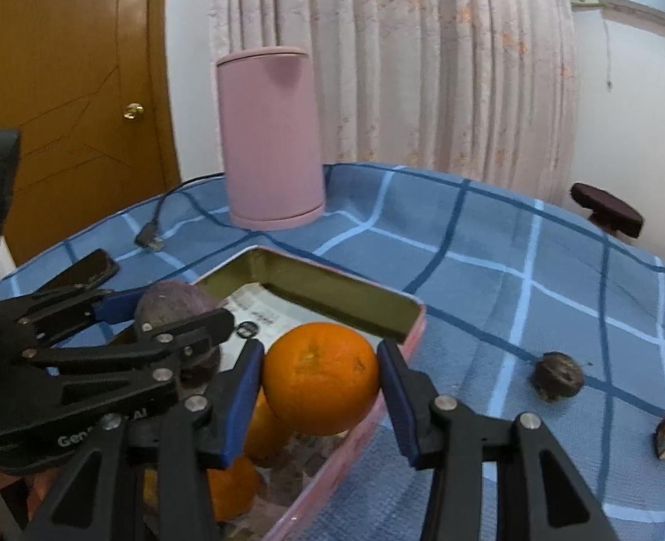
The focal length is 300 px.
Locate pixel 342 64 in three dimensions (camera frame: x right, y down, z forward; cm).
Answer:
(4.5, -71.0, 85.0)

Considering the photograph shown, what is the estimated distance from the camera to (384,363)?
10.0 centimetres

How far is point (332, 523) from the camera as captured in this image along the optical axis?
0.350ft

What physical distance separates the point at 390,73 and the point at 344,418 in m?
1.23

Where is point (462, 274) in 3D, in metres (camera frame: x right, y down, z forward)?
(0.133, 0.004, 0.282)

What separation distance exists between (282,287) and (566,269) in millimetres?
311

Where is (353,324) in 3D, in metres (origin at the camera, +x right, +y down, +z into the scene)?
(0.016, 0.041, 0.222)

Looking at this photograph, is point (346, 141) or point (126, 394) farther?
point (346, 141)

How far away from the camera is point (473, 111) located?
45.39 inches

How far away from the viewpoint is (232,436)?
65mm

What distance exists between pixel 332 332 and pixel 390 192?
314 millimetres

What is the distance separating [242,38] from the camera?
68.5cm

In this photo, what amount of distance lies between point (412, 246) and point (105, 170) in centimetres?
102.6

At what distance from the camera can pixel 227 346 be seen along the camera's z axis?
20.4 centimetres

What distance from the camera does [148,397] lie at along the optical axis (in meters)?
0.07

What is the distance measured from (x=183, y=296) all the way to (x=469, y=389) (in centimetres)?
18.4

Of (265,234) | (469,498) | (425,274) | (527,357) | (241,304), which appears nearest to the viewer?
(469,498)

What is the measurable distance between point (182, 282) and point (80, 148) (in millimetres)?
1014

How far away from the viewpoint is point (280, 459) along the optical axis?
0.14 meters

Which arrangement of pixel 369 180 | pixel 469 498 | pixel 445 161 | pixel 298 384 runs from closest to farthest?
pixel 469 498 < pixel 298 384 < pixel 369 180 < pixel 445 161

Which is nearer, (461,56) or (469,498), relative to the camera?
(469,498)

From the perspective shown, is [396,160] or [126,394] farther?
[396,160]

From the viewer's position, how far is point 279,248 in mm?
325
